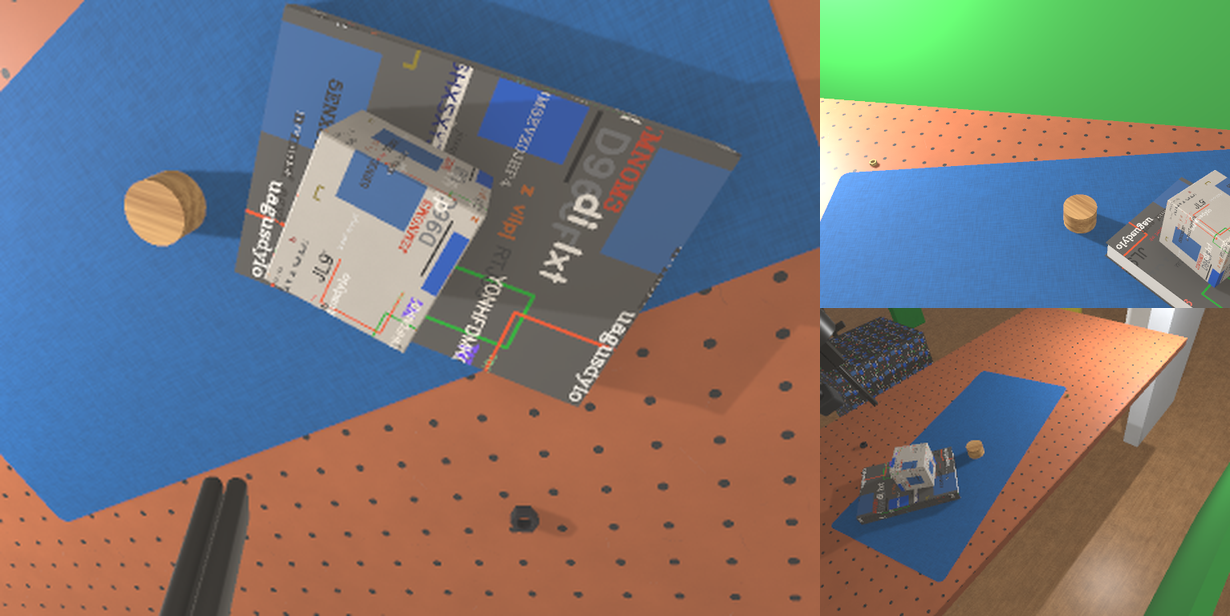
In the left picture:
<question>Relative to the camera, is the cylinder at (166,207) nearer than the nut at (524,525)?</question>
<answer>Yes.</answer>
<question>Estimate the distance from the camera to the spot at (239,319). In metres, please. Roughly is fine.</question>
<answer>0.36 meters.</answer>
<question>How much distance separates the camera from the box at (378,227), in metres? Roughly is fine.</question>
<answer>0.22 meters.</answer>
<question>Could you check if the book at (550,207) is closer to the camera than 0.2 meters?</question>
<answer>No.</answer>
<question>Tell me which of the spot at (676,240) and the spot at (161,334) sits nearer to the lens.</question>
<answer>The spot at (676,240).</answer>
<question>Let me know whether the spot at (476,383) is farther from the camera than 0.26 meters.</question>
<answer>Yes.</answer>
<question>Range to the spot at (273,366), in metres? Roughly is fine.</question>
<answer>0.37 meters.</answer>
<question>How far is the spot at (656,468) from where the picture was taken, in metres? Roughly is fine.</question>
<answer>0.36 meters.</answer>
